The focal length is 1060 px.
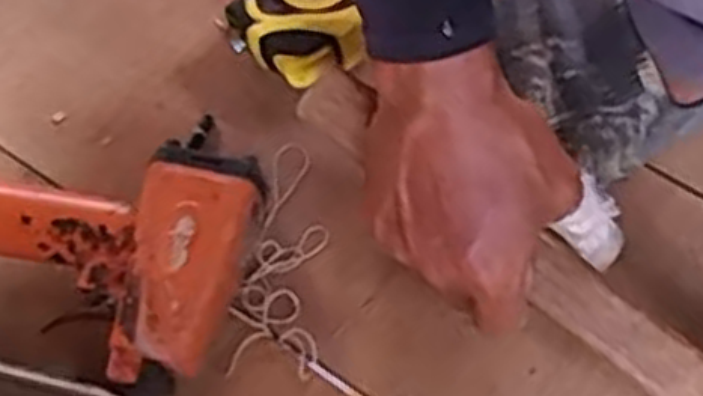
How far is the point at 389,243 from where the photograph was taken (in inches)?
20.01

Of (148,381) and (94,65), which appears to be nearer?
(148,381)

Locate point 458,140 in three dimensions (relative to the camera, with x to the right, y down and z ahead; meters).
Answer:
(0.047, -0.025, 0.464)

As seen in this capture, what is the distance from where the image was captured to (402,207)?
19.22 inches

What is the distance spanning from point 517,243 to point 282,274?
0.148m

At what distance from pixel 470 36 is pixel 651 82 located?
132 millimetres

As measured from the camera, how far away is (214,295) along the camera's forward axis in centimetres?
52.5

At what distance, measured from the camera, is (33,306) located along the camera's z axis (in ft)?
1.868

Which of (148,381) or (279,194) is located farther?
(279,194)

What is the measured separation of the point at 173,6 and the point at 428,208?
0.837 ft

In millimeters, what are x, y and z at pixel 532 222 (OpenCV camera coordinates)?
(81, 11, 478)

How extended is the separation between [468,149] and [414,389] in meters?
0.147

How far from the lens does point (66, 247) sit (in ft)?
1.785

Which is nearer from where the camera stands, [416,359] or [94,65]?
[416,359]

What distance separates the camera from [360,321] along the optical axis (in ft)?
1.850

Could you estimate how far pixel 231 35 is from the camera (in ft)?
2.001

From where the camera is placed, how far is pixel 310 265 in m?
0.576

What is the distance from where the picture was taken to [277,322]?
1.845 feet

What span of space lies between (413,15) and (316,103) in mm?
104

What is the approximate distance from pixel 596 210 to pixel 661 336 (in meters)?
0.066

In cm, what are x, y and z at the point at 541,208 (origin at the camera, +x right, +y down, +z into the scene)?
(8.5, 0.5, 48.1)
